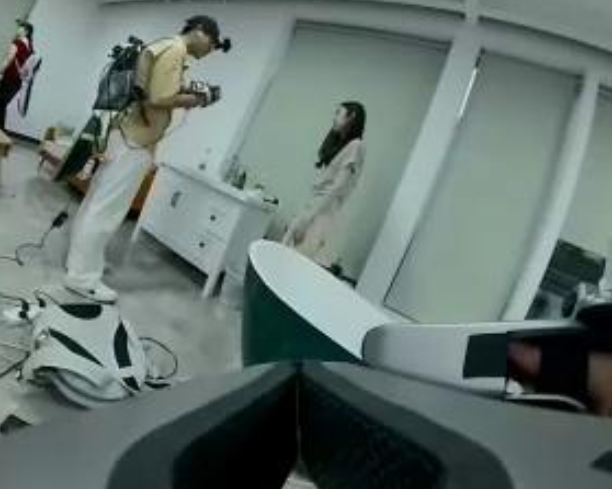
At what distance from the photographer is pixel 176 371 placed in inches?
55.98

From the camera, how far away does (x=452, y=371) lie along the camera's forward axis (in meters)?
0.14

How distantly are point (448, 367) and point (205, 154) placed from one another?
127.78 inches

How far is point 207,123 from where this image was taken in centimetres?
309.0

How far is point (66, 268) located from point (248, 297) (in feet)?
4.39

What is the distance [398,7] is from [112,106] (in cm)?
245.0

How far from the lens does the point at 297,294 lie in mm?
1579

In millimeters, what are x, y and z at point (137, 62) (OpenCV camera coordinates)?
(-852, -899, 1389)

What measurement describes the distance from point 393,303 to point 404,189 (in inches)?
33.99

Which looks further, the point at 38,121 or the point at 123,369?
the point at 38,121

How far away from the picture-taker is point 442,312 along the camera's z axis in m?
2.34

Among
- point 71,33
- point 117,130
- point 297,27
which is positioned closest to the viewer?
point 117,130

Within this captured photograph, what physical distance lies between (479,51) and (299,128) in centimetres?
165.4

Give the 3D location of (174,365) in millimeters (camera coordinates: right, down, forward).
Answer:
(-605, 574, 1461)

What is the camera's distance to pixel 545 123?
204.3 centimetres

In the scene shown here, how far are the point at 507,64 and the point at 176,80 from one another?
2.43 metres

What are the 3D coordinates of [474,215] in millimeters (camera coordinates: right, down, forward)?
(1226, -186, 2258)

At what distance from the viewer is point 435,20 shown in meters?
2.26

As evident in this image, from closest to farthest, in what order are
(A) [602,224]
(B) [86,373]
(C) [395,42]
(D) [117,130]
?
1. (B) [86,373]
2. (D) [117,130]
3. (A) [602,224]
4. (C) [395,42]

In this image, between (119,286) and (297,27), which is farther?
(297,27)

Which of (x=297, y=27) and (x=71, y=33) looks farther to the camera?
(x=71, y=33)

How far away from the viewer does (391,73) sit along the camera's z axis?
2.54 metres

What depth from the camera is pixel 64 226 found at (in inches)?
88.81
